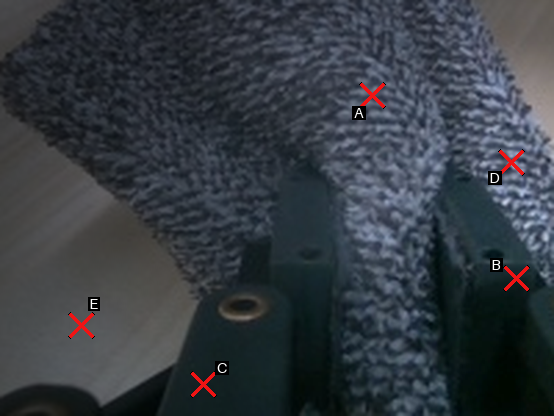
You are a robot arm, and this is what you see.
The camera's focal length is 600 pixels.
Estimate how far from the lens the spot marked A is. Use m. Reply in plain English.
From where the picture was taken, the spot marked A is about 0.089 m away.
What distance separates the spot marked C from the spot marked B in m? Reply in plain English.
The vector from the spot marked C to the spot marked B has a length of 0.038 m.
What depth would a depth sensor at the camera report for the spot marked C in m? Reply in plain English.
The photo places the spot marked C at a depth of 0.059 m.
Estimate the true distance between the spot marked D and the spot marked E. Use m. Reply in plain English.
The vector from the spot marked D to the spot marked E has a length of 0.119 m.
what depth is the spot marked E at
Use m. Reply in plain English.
The spot marked E lies at roughly 0.162 m from the camera.
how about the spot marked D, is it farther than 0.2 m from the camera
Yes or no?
no
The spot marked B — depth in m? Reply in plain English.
The range from the camera to the spot marked B is 0.070 m.
